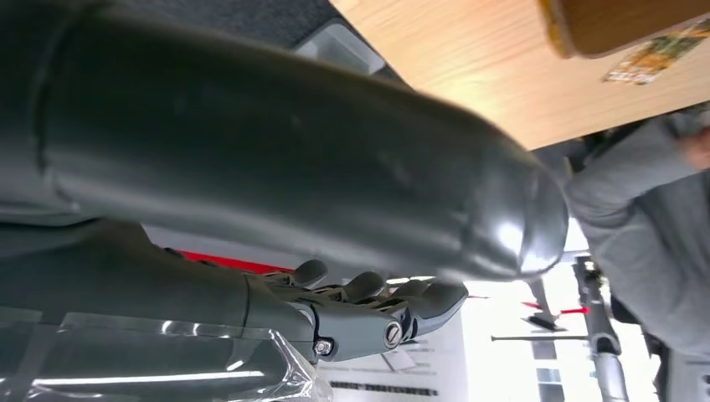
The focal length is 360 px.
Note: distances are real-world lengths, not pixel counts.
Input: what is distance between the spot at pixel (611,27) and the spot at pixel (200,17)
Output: Approximately 134.9 cm.
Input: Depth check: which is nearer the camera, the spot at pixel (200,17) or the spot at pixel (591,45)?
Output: The nearer one is the spot at pixel (591,45).
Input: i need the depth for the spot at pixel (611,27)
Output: Approximately 14.7 cm.
